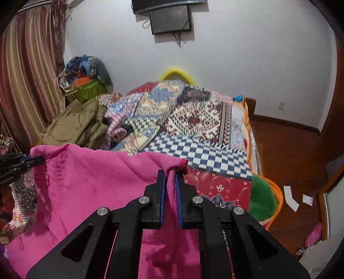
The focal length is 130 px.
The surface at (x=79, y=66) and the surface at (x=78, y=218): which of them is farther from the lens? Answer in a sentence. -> Of the surface at (x=79, y=66) and the surface at (x=78, y=218), the more remote from the camera is the surface at (x=79, y=66).
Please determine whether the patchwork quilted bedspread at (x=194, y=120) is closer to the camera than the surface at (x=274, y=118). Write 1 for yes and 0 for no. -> 1
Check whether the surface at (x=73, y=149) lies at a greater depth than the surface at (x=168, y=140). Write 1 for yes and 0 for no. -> 0
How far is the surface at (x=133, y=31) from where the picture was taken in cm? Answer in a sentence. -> The surface at (x=133, y=31) has a depth from the camera of 107 centimetres.
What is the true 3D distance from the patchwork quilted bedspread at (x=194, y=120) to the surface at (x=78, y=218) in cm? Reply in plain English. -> Straight-line distance, the patchwork quilted bedspread at (x=194, y=120) to the surface at (x=78, y=218): 42 centimetres.
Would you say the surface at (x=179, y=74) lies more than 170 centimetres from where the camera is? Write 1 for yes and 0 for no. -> 0
